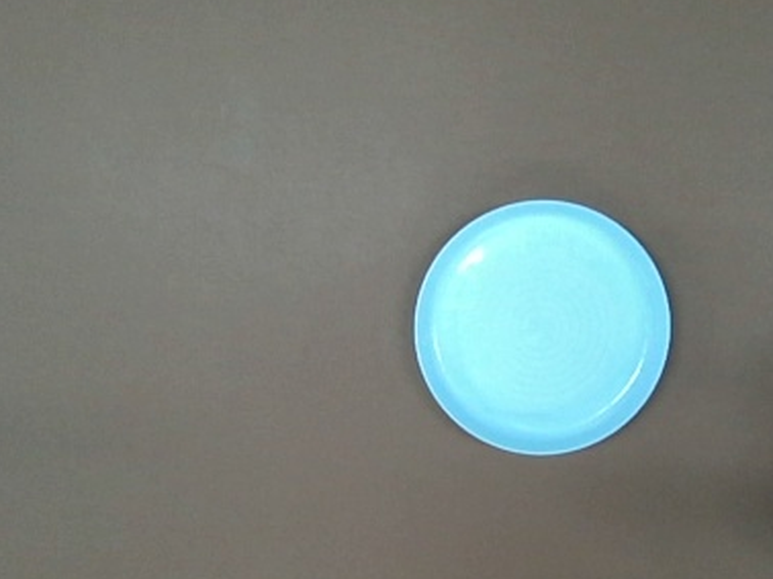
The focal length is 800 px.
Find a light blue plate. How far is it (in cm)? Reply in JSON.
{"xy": [542, 320], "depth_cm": 58.9}
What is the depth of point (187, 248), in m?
0.62
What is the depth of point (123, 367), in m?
0.64
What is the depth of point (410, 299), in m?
0.60
